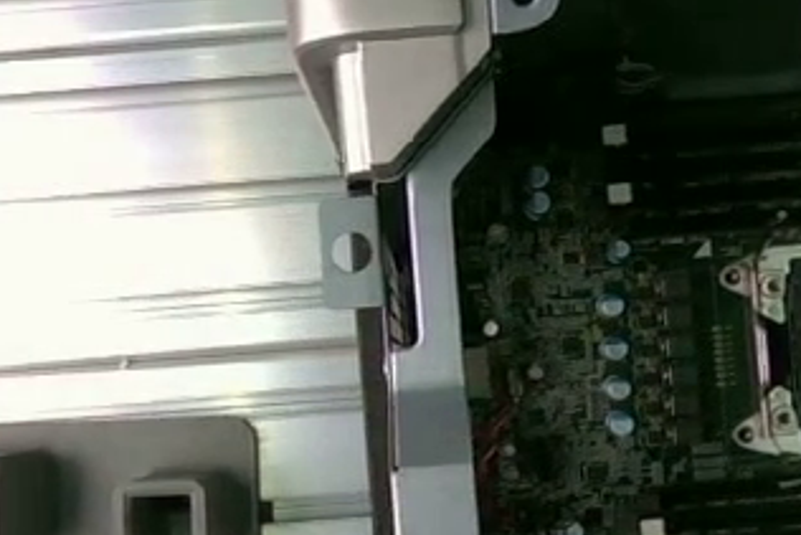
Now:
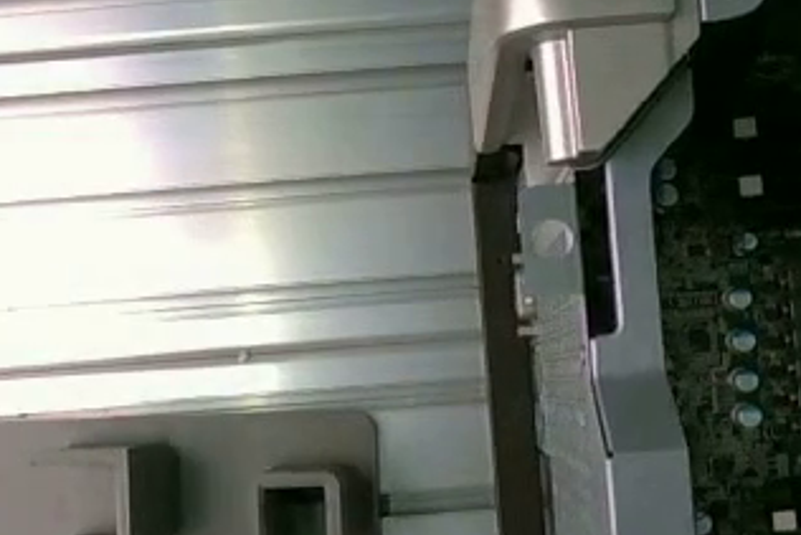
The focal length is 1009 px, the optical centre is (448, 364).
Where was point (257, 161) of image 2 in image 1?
[137, 167]
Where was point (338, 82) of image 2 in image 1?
[218, 89]
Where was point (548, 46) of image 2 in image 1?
[344, 59]
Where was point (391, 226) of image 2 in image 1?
[271, 233]
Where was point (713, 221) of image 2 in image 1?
[587, 229]
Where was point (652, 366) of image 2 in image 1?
[450, 379]
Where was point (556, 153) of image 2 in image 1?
[353, 165]
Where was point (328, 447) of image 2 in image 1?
[204, 455]
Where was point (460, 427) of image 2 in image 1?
[339, 434]
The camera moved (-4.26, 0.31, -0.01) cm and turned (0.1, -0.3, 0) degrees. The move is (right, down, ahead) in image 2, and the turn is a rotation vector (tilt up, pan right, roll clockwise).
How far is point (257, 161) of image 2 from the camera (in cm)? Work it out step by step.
Same point in image 1: (137, 167)
Lens distortion: small
With the camera's turn undone = (137, 167) rotated by (-0.1, 0.3, 0) degrees = (143, 169)
Shift in x = 143 - 257 = -114 px
Pixels from centre = 143 - 448 = -305 px
Depth = (focal length × move right - pixels from centre × move ahead) / shift = (1009 × (-4.26) - (-305) × (-0.01)) / (-114) = (-4298.34 - 3.05) / (-114) = -4301.39 / (-114) = 37.7 cm
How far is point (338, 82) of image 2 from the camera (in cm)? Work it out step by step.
Same point in image 1: (218, 89)
Lens distortion: small
With the camera's turn undone = (218, 89) rotated by (-0.1, 0.3, 0) degrees = (224, 91)
Shift in x = 224 - 338 = -114 px
Pixels from centre = 224 - 448 = -224 px
Depth = (focal length × move right - pixels from centre × move ahead) / shift = (1009 × (-4.26) - (-224) × (-0.01)) / (-114) = (-4298.34 - 2.24) / (-114) = -4300.58 / (-114) = 37.7 cm
